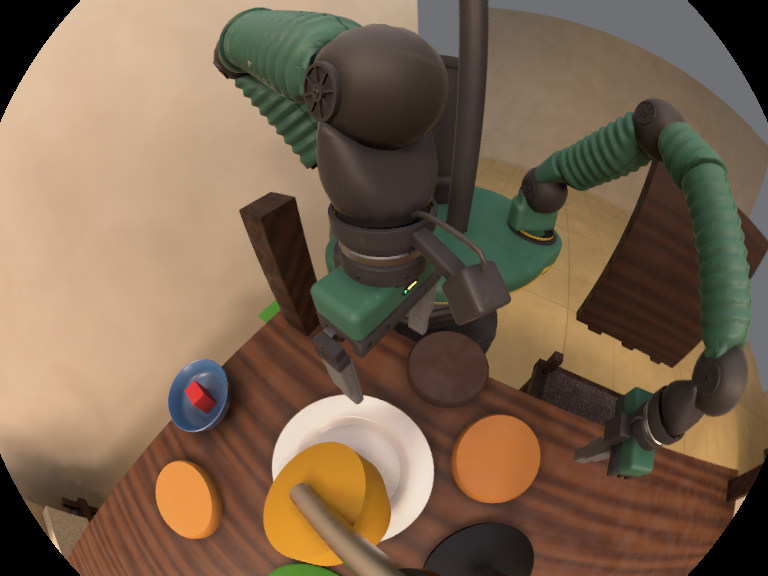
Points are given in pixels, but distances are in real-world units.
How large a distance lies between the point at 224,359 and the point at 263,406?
0.89m

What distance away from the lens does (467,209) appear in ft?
1.53

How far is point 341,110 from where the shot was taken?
87 mm

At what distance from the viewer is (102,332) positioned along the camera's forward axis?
1.572 ft

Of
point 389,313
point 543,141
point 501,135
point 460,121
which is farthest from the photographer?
point 501,135

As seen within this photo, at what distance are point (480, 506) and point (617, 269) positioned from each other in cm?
56.8

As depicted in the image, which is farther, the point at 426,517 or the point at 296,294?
the point at 296,294

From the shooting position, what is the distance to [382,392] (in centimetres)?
43.1

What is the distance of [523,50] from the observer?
2306mm

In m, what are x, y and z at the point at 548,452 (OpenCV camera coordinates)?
(0.294, 0.294, 0.314)

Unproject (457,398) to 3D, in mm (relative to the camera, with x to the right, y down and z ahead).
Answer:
(127, 190, 393)

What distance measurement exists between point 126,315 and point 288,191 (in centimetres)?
89.0

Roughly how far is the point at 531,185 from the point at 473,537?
63.8 cm

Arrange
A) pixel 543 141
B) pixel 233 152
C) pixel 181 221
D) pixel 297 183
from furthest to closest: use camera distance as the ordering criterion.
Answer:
1. pixel 543 141
2. pixel 297 183
3. pixel 233 152
4. pixel 181 221

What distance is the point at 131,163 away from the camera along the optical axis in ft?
1.41

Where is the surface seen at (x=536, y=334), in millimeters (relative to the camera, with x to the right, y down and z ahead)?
(965, 294, 1378)

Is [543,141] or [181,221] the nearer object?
[181,221]

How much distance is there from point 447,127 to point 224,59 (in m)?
0.47

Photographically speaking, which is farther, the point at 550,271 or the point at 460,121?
the point at 550,271

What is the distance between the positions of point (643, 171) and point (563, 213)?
2321 millimetres

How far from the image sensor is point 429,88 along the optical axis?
8.2 cm

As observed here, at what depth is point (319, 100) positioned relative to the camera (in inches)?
3.42

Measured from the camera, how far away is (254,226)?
342 millimetres
